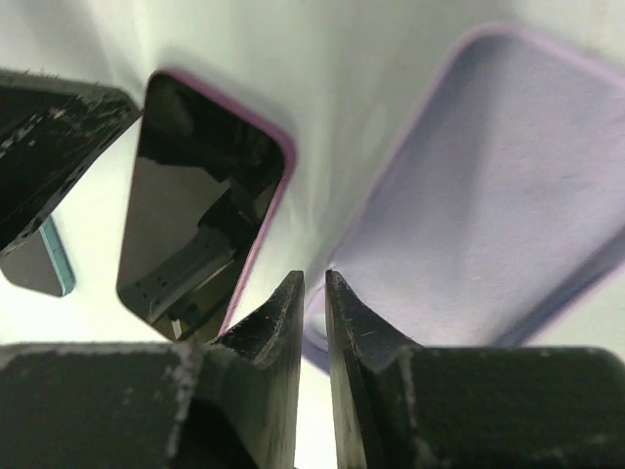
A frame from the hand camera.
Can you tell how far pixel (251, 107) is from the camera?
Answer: 147 mm.
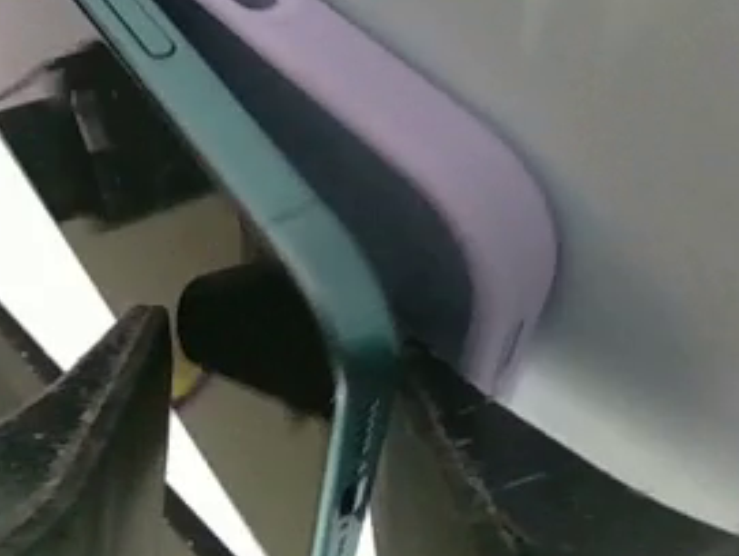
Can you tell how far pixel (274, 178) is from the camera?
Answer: 117 mm.
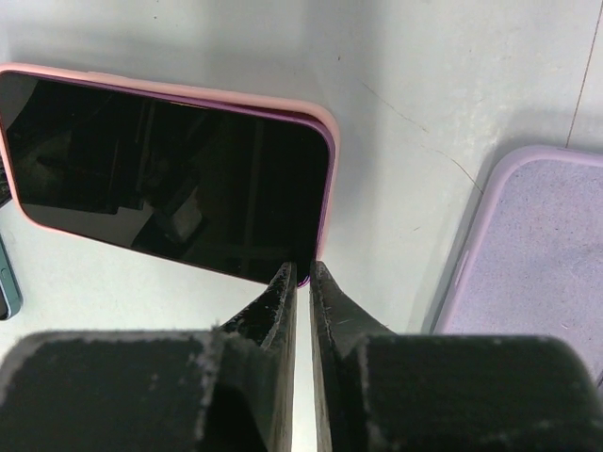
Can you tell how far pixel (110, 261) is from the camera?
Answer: 198 mm.
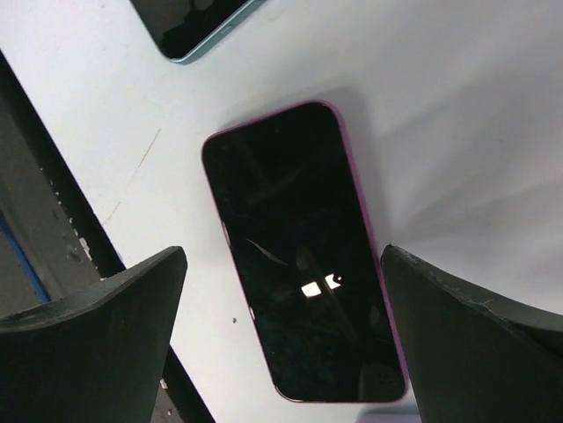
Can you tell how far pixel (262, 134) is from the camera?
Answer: 159 mm.
